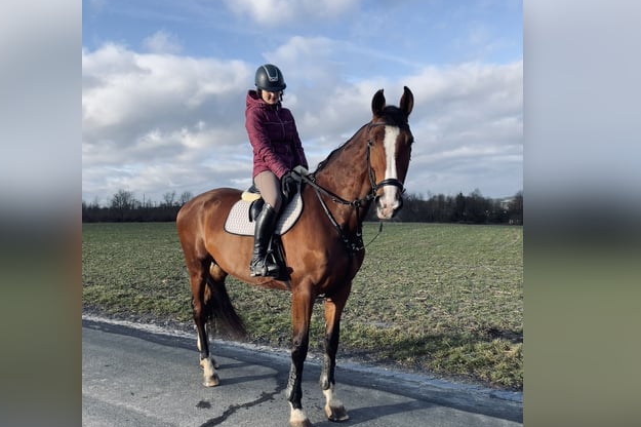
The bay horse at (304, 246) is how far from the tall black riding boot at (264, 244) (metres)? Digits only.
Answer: 0.3
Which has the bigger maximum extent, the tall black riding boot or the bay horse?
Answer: bay horse
